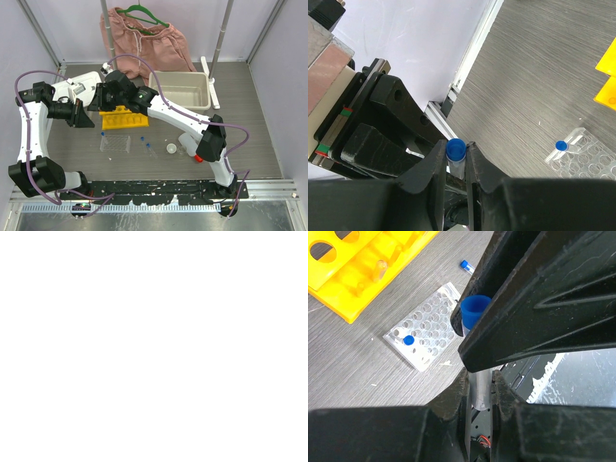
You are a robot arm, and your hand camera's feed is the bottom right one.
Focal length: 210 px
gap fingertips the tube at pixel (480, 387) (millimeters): 38
